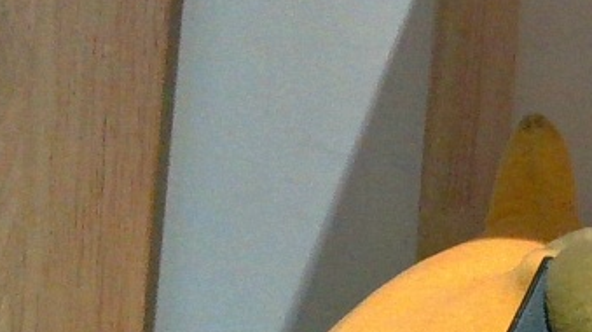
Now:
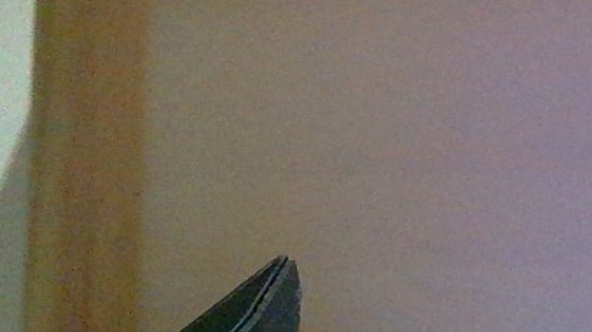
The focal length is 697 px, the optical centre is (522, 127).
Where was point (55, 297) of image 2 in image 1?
[450, 132]
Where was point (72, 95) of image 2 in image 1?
out of view
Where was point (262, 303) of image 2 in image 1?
on the gripper
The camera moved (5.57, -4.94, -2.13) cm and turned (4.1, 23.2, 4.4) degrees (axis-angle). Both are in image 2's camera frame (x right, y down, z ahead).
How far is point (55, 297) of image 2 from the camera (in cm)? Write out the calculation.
Same point in image 1: (450, 132)
Lens distortion: too large to triangulate
Depth by eye ≈ 34.6 cm
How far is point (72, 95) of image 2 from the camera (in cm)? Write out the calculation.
Same point in image 1: out of view, so can't triangulate
Depth by eye ≈ 36.2 cm
